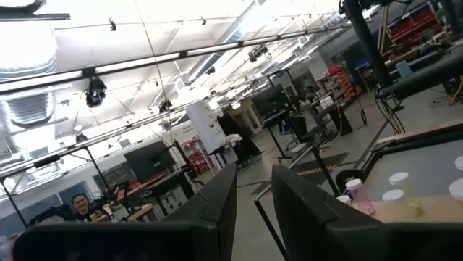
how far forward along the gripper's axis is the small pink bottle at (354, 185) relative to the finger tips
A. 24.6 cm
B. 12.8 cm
A. 24.6 cm
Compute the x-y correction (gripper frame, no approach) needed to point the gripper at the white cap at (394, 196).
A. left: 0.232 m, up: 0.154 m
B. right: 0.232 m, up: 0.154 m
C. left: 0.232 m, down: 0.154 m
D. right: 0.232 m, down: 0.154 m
D. right: 0.232 m, down: 0.154 m
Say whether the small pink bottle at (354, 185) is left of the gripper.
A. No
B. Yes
A. No
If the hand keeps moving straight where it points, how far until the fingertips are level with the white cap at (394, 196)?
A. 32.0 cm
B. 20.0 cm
B. 20.0 cm
